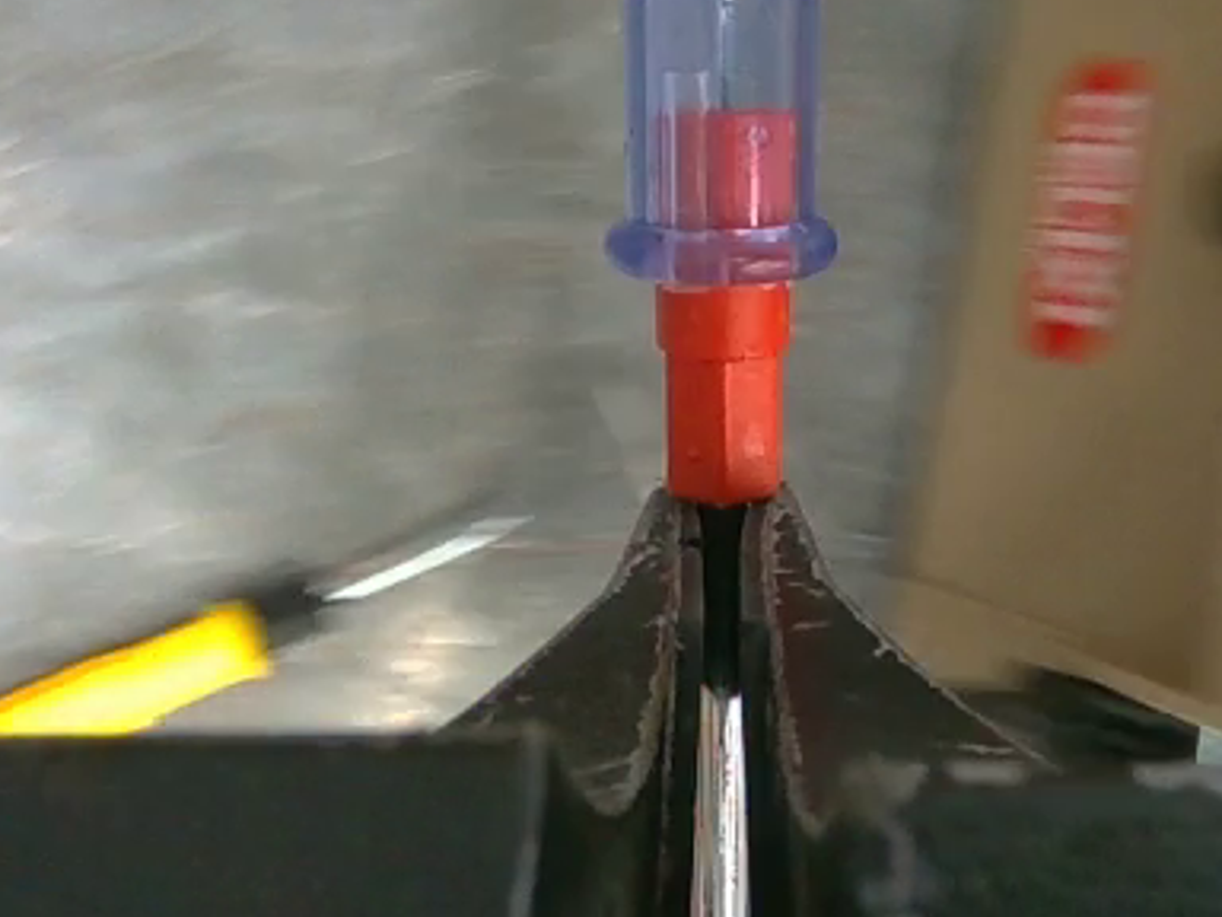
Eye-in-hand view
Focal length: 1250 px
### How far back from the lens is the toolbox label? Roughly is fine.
312 millimeters

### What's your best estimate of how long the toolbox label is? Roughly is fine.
75 millimeters

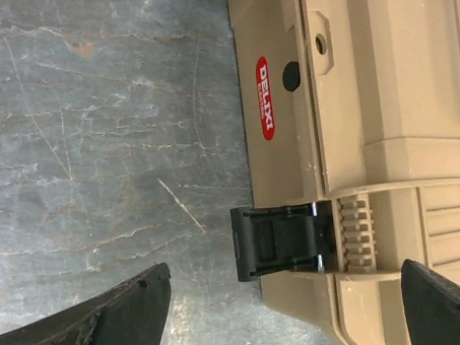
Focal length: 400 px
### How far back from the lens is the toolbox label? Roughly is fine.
372 millimeters

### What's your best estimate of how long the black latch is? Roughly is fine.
70 millimeters

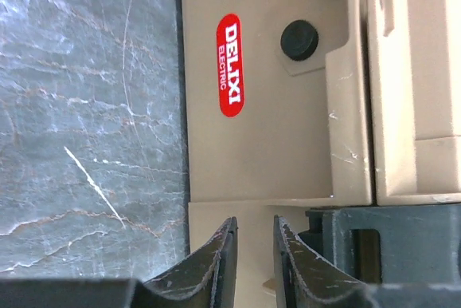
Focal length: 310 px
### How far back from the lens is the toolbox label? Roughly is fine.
236 millimeters

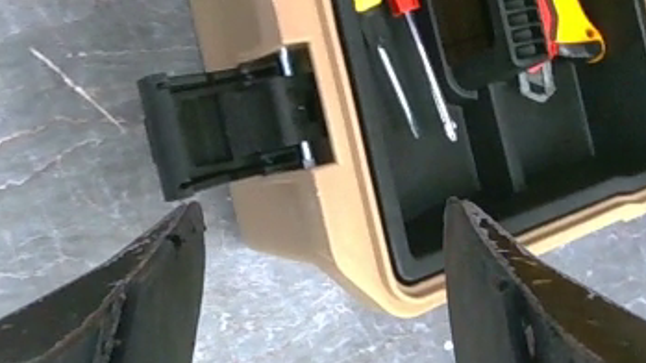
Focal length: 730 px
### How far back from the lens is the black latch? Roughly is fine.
309 millimeters

